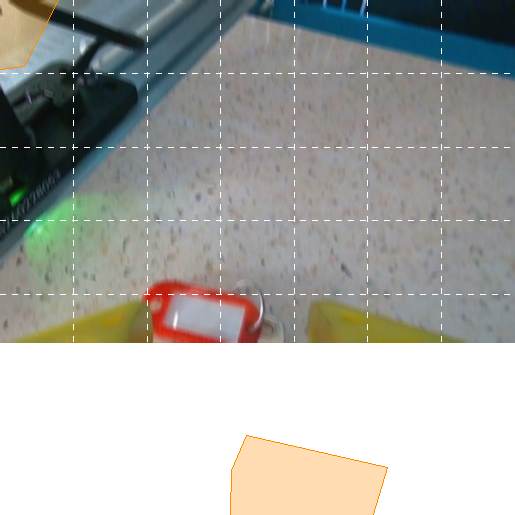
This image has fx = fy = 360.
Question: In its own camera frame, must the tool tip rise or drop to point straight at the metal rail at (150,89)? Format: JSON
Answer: {"result": "up"}

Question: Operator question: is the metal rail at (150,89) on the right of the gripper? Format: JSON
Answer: {"result": false}

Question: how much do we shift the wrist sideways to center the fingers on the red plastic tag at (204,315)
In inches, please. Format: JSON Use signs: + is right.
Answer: {"right_in": -0.4}

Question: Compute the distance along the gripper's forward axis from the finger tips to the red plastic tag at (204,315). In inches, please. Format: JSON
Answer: {"result_in": 1.4}

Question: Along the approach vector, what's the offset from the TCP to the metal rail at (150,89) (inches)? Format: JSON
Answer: {"result_in": 6.9}

